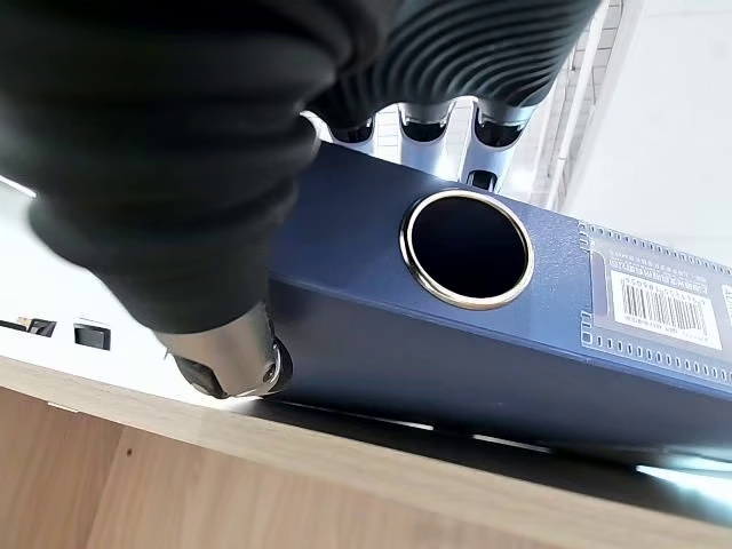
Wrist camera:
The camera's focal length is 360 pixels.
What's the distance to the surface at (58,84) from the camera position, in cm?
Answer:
4.0 centimetres
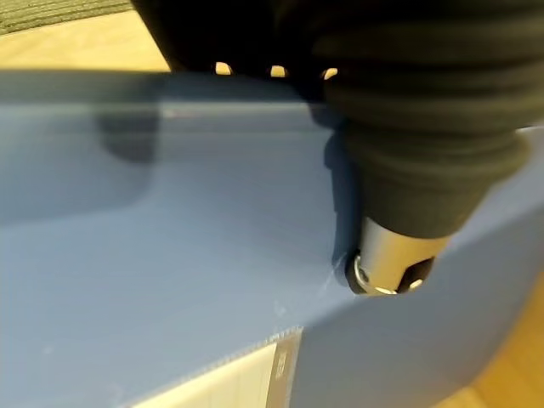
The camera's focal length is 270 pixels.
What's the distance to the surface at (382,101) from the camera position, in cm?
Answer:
5.5 centimetres
